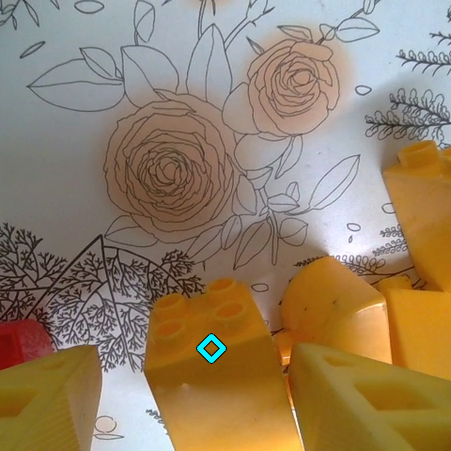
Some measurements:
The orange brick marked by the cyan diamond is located 1 cm from the end effector's fingertips.
